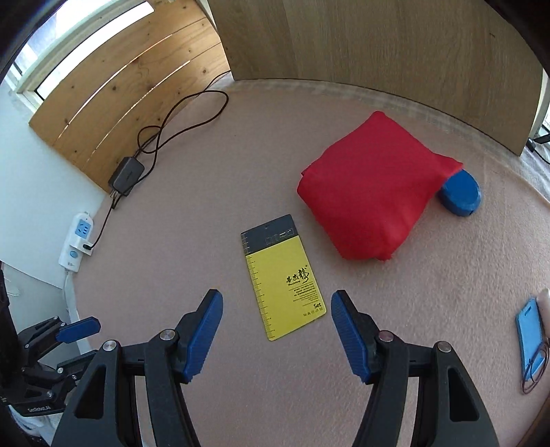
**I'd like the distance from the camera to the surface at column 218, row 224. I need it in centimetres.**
About 20.5 cm

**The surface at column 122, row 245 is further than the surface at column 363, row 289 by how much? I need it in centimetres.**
About 10.8 cm

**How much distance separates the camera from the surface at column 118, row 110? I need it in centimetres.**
About 26.9 cm

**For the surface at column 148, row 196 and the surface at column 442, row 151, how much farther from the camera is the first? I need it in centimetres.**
About 11.1 cm

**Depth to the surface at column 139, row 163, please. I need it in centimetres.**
About 29.9 cm

